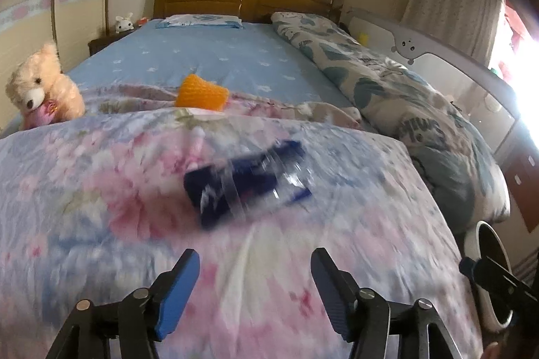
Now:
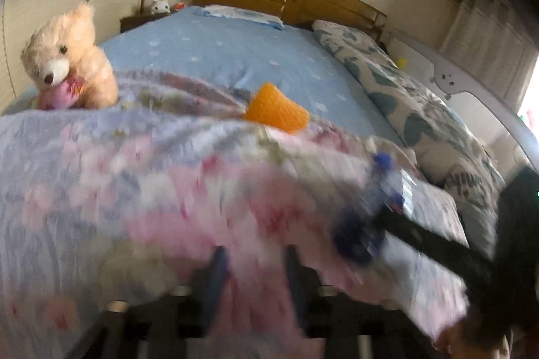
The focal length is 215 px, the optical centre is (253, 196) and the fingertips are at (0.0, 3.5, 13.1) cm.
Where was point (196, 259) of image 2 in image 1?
[119, 194]
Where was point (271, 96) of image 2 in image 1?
[192, 83]
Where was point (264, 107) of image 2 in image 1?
[188, 93]
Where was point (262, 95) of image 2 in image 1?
[185, 84]
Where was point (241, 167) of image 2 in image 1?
[160, 136]
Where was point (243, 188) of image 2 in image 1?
[158, 148]
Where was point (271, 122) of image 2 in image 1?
[196, 104]
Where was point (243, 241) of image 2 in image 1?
[151, 178]
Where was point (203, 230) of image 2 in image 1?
[127, 177]
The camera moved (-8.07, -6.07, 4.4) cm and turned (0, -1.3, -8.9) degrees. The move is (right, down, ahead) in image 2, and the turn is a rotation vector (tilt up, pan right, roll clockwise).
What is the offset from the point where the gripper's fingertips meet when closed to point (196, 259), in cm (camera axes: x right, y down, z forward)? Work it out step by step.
Match in image 1: (119, 194)
Lens distortion: too large to triangulate
Depth ~ 13.0 cm
Right of the camera ~ -3.6 cm
Down from the camera ~ 4.0 cm
Offset = (right, down, depth) - fingertips = (-3.6, 4.0, 13.0) - (0.0, 3.5, 13.1) = (-3.6, 0.5, -0.1) cm
Would the fingertips close on that exact spot? maybe
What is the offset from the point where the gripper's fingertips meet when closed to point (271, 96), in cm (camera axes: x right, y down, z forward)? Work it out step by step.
Match in image 1: (192, 83)
Lens distortion: too large to triangulate
Depth ~ 24.5 cm
Right of the camera ~ 2.3 cm
Down from the camera ~ -12.4 cm
Offset = (right, down, depth) - fingertips = (2.3, -12.4, 24.5) - (0.0, 3.5, 13.1) = (2.3, -15.9, 11.4) cm
Would the fingertips close on that exact spot? no
